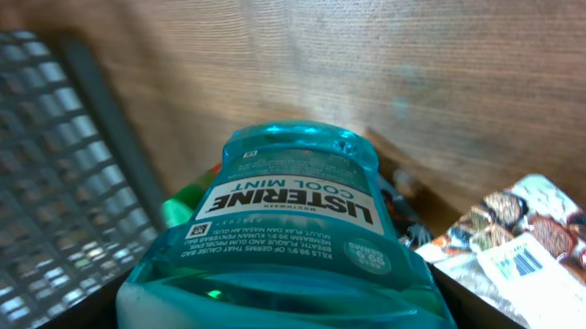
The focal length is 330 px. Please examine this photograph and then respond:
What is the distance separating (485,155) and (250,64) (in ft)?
0.557

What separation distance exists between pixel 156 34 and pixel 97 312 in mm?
289

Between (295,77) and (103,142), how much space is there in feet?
1.015

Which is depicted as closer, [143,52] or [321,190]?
[321,190]

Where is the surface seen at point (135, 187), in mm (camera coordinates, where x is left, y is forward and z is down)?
(221, 448, 33)

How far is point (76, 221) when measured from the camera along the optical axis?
0.388 metres

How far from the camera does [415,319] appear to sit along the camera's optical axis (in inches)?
2.51

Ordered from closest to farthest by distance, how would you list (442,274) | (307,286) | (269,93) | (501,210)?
1. (307,286)
2. (442,274)
3. (501,210)
4. (269,93)

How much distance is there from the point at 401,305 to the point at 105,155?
1.440ft

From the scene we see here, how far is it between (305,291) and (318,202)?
27 millimetres

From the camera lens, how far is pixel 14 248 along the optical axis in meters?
0.337

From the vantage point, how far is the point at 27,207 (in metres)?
0.346

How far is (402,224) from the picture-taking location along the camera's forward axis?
21.5 cm

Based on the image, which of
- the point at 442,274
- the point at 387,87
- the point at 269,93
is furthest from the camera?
the point at 269,93

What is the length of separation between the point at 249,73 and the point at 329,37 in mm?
80

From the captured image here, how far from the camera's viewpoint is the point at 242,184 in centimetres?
9.1

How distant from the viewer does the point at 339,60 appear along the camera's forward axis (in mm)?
199

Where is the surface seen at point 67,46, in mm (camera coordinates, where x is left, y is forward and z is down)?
(269, 375, -141)

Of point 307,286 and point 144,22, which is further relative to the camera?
point 144,22

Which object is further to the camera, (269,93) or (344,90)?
(269,93)

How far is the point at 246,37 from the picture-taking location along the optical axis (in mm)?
234

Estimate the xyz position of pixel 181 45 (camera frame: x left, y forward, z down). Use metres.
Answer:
(0.099, 0.283, -0.106)

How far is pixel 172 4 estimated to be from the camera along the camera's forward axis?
262 millimetres
